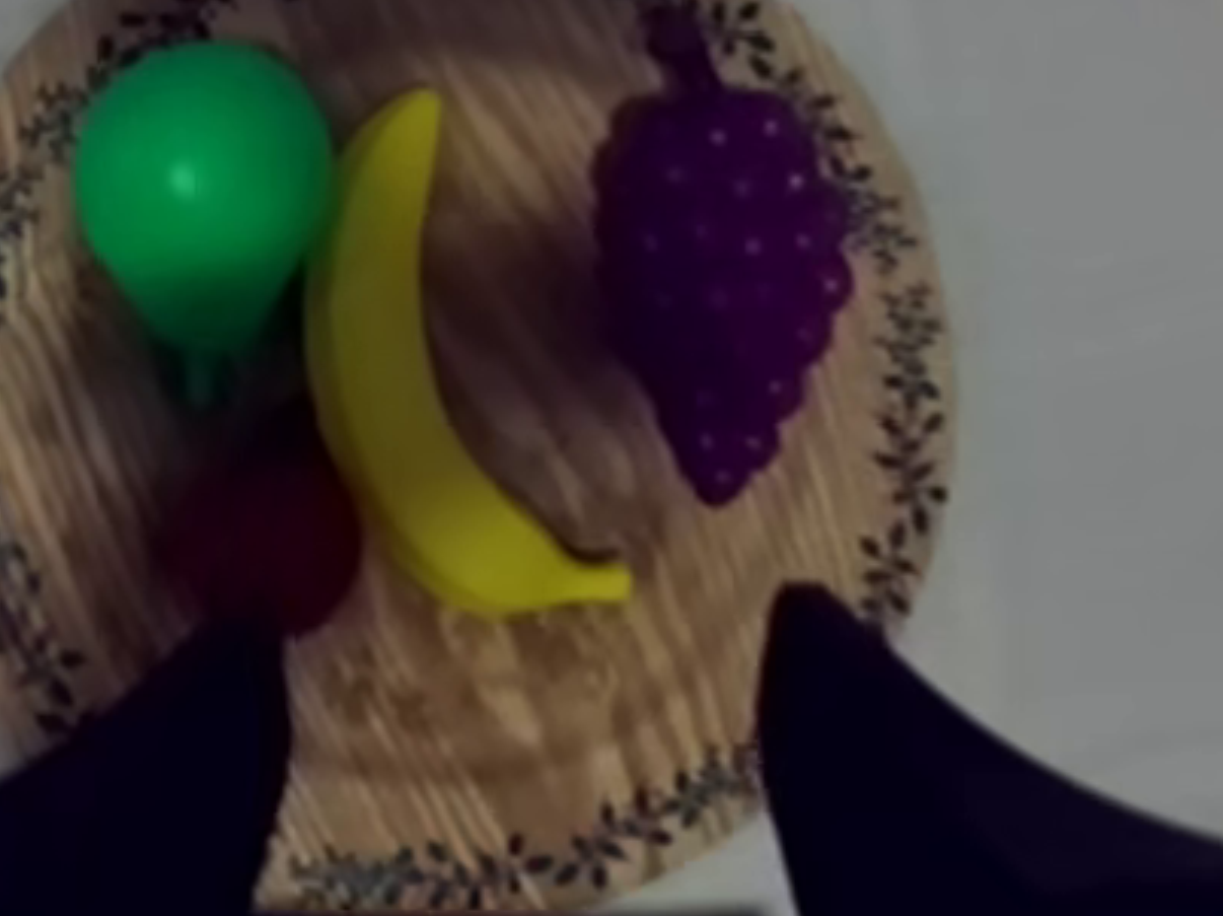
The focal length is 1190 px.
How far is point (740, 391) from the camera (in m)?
0.305
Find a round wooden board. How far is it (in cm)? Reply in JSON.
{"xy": [527, 759], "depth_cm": 33.4}
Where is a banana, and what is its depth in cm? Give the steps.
Pixel: (479, 552)
Opposite edges: (341, 166), (518, 609)
Span in the image = sqrt((518 - 341)**2 + (609 - 166)**2) = 477 px
Physical span ~ 12.2 cm
Distance = focal length * physical span / span in the image = 1190 * 12.2 / 477 = 30.4 cm
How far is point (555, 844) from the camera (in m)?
0.334
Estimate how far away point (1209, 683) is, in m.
0.409
